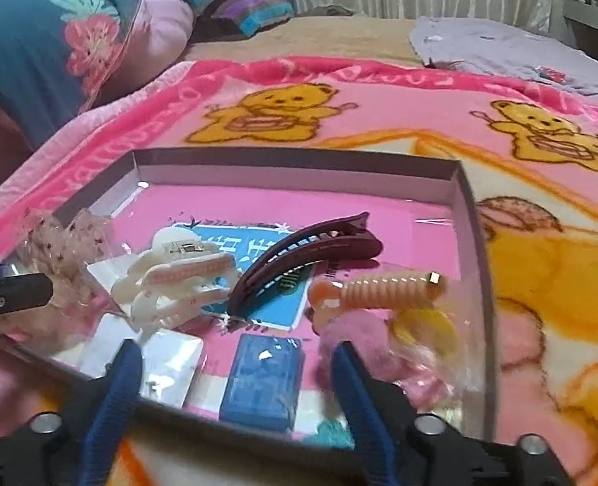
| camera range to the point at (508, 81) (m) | 0.535 |
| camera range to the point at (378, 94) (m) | 0.519 |
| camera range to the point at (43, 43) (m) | 0.392 |
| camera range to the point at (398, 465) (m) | 0.068 |
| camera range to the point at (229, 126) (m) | 0.456 |
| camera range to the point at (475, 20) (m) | 1.285 |
